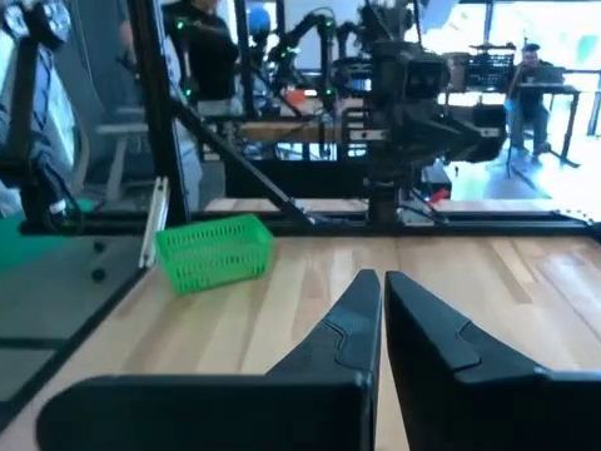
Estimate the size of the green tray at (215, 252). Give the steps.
Actual span ≈ 14.6 cm
Edge pixels: (162, 265), (272, 240)
Span in pixels = sqrt((272 - 162)^2 + (265 - 240)^2) = 113 px
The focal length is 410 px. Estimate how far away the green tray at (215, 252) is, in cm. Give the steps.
Distance from the camera = focal length * actual span / span in pixels = 410 * 14.6 / 113 = 53.0 cm
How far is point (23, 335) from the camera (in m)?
1.829
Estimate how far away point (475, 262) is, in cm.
62.6
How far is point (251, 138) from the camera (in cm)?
181.2
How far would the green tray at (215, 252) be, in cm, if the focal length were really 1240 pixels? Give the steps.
Distance from the camera = focal length * actual span / span in pixels = 1240 * 14.6 / 113 = 160.2 cm
